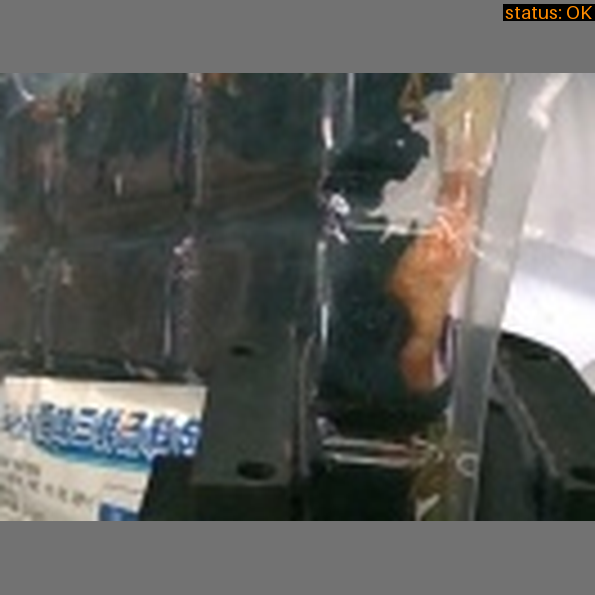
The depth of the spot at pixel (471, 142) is 12.0 cm.
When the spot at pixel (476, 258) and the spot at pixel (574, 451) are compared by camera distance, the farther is the spot at pixel (476, 258).
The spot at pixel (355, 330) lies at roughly 11.5 cm from the camera.
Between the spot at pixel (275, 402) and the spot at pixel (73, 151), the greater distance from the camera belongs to the spot at pixel (73, 151).
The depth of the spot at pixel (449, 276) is 11.3 cm.
